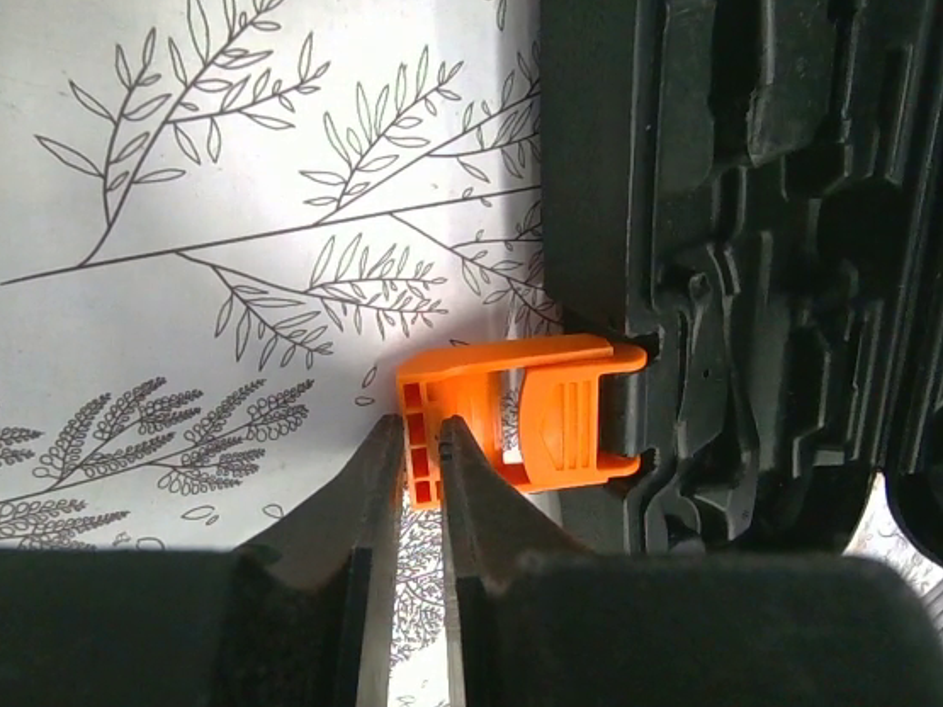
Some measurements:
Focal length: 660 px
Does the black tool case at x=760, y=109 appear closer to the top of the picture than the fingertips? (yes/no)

Yes.

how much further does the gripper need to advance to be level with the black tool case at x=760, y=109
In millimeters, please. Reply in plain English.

The axial distance from the jaws to the black tool case at x=760, y=109 is 30 millimeters.

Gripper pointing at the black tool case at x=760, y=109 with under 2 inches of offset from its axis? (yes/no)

No

